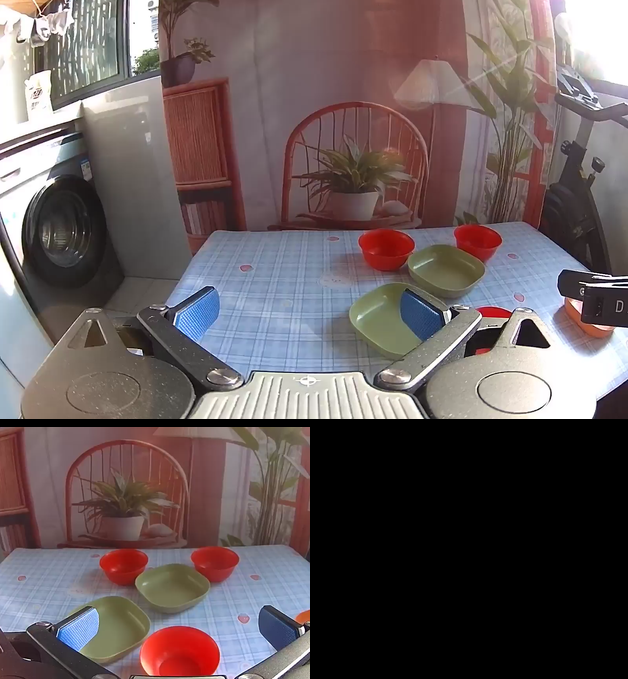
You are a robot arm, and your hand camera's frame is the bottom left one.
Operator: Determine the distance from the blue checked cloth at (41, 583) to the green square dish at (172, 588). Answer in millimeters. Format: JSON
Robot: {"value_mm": 343}
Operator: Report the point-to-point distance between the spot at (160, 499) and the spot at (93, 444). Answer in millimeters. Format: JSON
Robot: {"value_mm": 288}
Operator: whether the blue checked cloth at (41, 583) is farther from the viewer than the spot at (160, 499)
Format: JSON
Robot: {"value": false}
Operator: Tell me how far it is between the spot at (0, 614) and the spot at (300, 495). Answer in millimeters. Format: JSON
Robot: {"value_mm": 997}
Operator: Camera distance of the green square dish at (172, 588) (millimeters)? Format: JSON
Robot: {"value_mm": 567}
